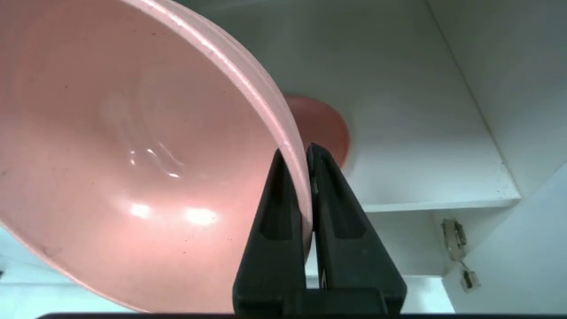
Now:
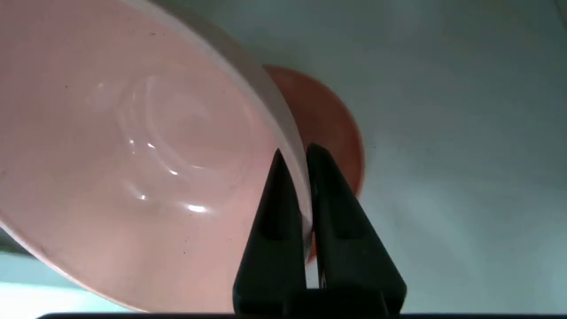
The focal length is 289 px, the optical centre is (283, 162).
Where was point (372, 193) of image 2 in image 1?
[359, 151]
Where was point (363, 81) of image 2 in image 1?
[347, 97]
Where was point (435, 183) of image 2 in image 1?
[391, 141]
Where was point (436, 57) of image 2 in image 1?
[384, 79]
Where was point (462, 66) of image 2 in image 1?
[399, 82]
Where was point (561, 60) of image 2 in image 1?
[449, 73]
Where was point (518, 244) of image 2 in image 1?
[434, 161]
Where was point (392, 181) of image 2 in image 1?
[369, 143]
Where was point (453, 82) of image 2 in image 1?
[395, 91]
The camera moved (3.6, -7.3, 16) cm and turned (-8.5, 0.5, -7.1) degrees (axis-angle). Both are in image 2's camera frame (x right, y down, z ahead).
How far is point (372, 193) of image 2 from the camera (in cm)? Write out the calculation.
Match in image 1: (359, 151)
Lens distortion: small
With the camera's turn undone = (359, 151) rotated by (8.5, -0.5, 7.1) degrees = (361, 117)
Shift in y = 117 − 193 = -76 px
Pixels from centre = 117 − 162 = -45 px
Depth = (focal length × move down − pixels from centre × move ahead) / shift = (289 × (-7.3) − (-45) × 16) / (-76) = (-2109.7 − (-720)) / (-76) = -1389.7 / (-76) = 18.3 cm
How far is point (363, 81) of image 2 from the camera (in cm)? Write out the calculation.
Match in image 1: (347, 97)
Lens distortion: small
With the camera's turn undone = (347, 97) rotated by (8.5, -0.5, 7.1) degrees = (358, 59)
Shift in y = 59 − 81 = -22 px
Pixels from centre = 59 − 162 = -103 px
Depth = (focal length × move down − pixels from centre × move ahead) / shift = (289 × (-7.3) − (-103) × 16) / (-22) = (-2109.7 − (-1648)) / (-22) = -461.7 / (-22) = 21.0 cm
